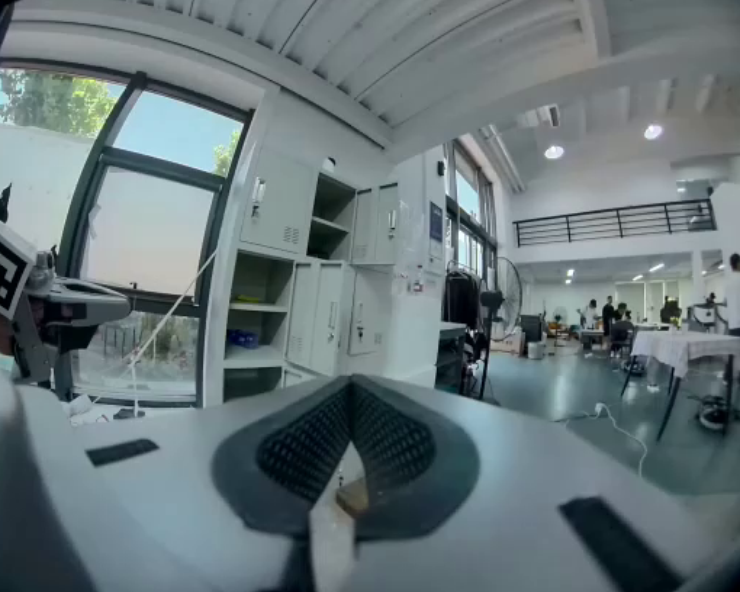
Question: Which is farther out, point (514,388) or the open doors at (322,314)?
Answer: point (514,388)

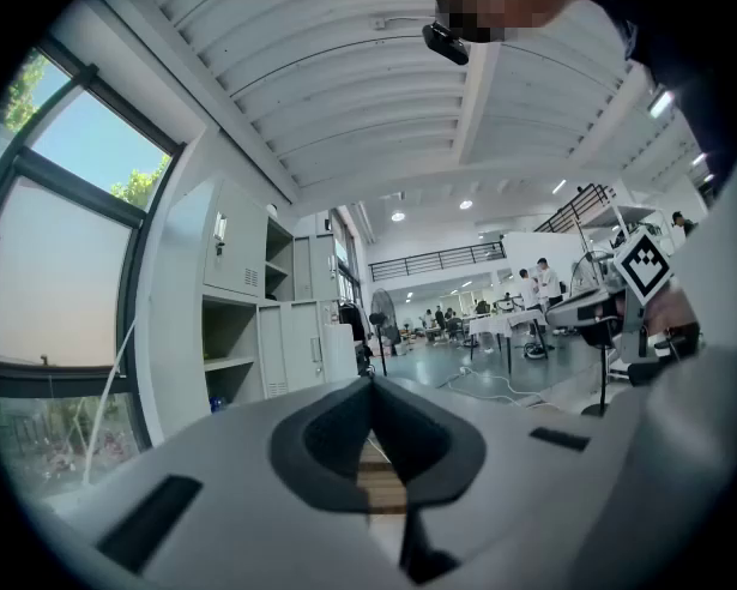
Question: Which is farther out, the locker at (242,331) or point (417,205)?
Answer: point (417,205)

